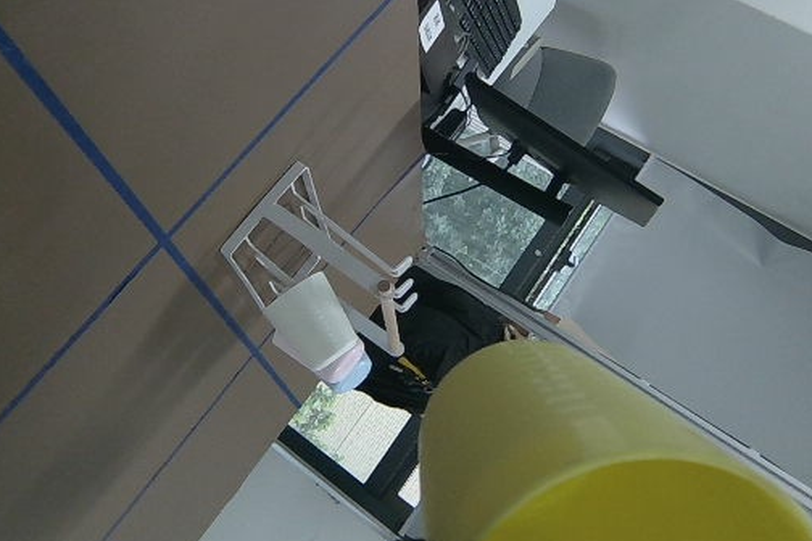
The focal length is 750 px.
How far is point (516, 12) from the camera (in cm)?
151.6
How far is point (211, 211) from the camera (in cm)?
72.8
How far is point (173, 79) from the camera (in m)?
0.573
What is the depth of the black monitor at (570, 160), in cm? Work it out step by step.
Real size ≈ 31.5 cm
Edge pixels: (470, 95), (653, 215)
Size in pixels = √((653 − 470)² + (215 − 95)²) = 219 px
Depth = focal length × real size / size in pixels = 750 × 31.5 / 219 = 107.9 cm
